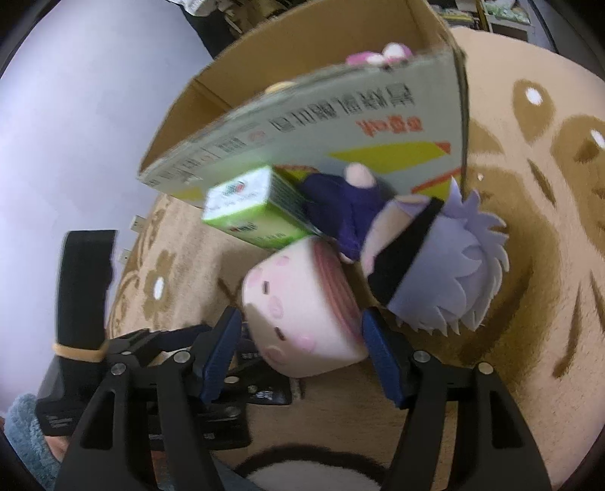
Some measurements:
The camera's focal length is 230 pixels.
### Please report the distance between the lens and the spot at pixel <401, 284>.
~91 mm

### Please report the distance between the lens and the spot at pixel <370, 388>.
~121 mm

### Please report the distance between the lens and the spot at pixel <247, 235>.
~144 mm

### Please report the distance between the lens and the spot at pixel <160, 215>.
~421 mm

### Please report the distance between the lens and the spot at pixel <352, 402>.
~123 mm

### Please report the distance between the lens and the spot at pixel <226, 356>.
~90 mm

